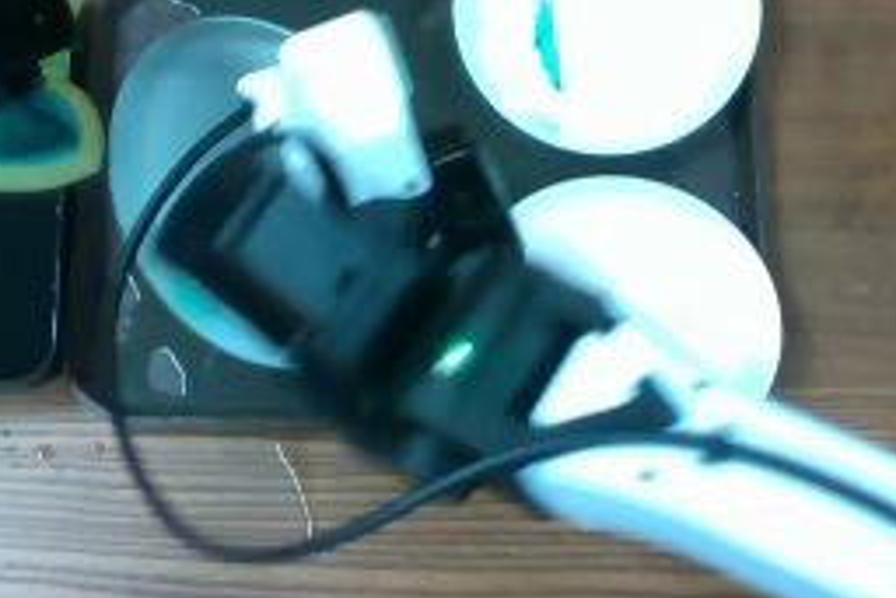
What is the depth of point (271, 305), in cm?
57.0
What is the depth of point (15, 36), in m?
0.729
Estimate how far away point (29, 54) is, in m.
0.727
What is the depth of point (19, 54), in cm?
72.7
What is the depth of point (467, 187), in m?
0.670
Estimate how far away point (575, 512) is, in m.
0.521
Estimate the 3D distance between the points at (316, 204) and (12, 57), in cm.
24.3
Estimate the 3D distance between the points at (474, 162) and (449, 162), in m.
0.010
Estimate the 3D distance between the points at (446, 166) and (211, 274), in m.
0.138
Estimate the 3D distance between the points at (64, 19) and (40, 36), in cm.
1.4
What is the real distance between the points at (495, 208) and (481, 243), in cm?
1.8
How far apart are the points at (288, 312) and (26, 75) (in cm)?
24.9
